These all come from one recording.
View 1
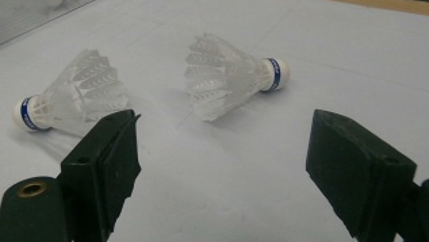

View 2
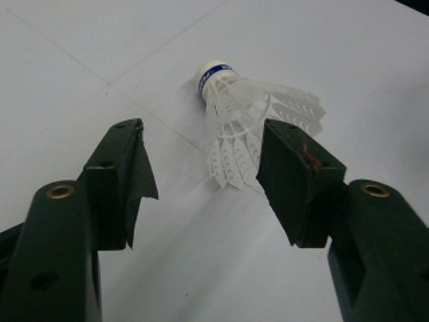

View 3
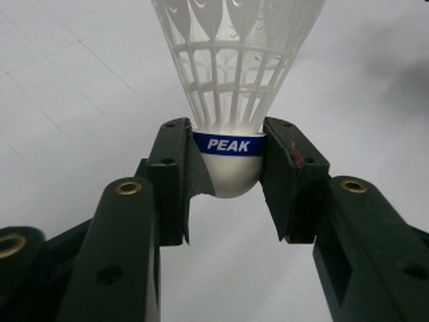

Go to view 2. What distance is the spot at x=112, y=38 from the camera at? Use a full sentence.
The spot at x=112, y=38 sits 205 mm from the camera.

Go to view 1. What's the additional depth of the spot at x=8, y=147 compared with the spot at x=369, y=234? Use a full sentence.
The distance from the camera to the spot at x=8, y=147 minus the distance to the spot at x=369, y=234 comes out to 130 mm.

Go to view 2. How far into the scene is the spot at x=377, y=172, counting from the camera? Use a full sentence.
The range from the camera to the spot at x=377, y=172 is 194 mm.

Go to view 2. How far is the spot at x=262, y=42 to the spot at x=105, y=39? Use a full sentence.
From the spot at x=262, y=42 to the spot at x=105, y=39 it is 121 mm.

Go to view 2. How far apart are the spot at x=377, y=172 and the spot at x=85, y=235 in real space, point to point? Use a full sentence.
The segment joining the spot at x=377, y=172 and the spot at x=85, y=235 has a length of 188 mm.

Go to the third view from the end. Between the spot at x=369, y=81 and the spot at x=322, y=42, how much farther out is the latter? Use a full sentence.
Behind the spot at x=369, y=81, at a greater camera distance, sits the spot at x=322, y=42, by 48 mm.

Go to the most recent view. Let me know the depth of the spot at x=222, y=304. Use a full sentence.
The camera's distance to the spot at x=222, y=304 comes out to 172 mm.

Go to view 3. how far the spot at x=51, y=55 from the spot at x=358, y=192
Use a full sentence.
The segment joining the spot at x=51, y=55 and the spot at x=358, y=192 has a length of 240 mm.

